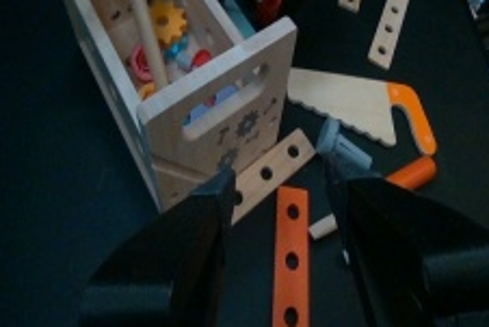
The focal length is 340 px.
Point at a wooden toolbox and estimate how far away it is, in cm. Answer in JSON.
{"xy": [180, 135], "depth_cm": 22.7}
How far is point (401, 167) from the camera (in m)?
0.37
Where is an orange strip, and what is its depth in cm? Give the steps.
Location: (291, 295)
Edge pixels: (275, 268), (308, 268)
Size in pixels = 308 - 275 = 33 px
Actual size ~ 2.9 cm
Depth = focal length * actual size / size in pixels = 340 * 2.9 / 33 = 29.9 cm
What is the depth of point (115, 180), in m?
0.31
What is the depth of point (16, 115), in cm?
32.5
